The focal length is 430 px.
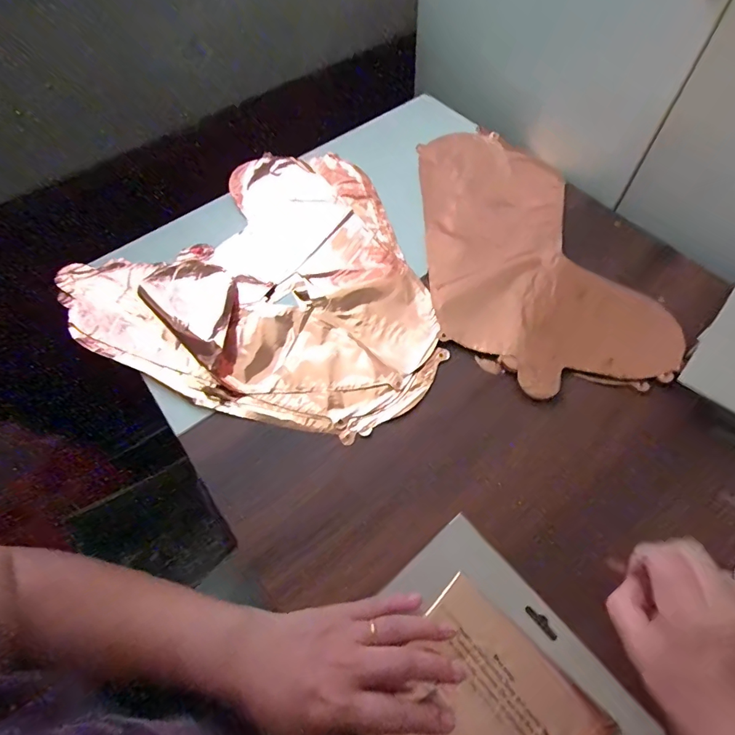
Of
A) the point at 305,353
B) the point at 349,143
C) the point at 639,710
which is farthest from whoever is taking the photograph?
the point at 349,143

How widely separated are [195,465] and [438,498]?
0.742 ft

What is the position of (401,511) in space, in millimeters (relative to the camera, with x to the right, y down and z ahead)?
(30, 128, 385)

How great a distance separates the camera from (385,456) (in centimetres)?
40.4

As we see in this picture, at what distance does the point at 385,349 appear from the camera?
455mm

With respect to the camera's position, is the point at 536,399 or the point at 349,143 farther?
the point at 349,143

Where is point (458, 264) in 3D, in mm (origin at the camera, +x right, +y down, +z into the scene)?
(108, -123, 515)

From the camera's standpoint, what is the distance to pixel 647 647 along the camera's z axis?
26.6 centimetres

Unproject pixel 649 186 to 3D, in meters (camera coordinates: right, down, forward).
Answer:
(0.340, -0.219, 0.522)

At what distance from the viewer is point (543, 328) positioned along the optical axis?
18.15 inches

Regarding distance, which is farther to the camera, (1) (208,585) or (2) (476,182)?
(2) (476,182)

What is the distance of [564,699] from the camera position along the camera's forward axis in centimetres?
30.7

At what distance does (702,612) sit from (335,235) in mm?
479

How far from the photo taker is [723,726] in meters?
0.239

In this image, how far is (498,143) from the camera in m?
0.620

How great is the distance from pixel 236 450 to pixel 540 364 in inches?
12.30

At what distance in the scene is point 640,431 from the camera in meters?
0.401

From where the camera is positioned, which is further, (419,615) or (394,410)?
(394,410)

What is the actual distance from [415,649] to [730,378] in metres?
0.371

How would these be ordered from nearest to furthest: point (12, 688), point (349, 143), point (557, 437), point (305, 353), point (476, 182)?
point (12, 688) < point (557, 437) < point (305, 353) < point (476, 182) < point (349, 143)

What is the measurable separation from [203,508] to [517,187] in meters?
0.537

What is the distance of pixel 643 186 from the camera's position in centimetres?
52.9

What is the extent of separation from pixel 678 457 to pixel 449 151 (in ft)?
1.555
